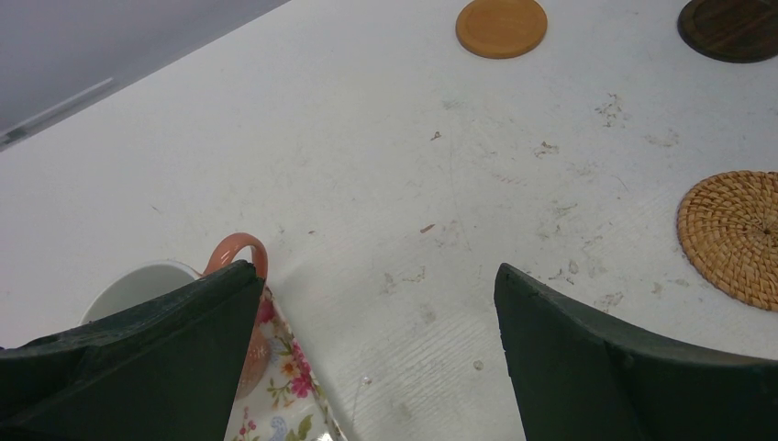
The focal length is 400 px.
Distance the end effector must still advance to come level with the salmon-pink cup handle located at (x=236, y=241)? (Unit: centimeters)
About 6.7 centimeters along the axis.
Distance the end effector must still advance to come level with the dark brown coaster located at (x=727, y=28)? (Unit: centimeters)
About 28.2 centimeters along the axis.
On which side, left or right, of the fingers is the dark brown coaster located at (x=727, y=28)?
That's right.
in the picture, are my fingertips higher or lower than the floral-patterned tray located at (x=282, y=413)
The fingertips are higher in the picture.
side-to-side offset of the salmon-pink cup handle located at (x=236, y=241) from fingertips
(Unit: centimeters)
Around 9.0 centimeters to the left.
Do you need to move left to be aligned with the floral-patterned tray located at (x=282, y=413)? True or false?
True
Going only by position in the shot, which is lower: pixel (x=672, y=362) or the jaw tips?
Pixel (x=672, y=362) is lower in the shot.
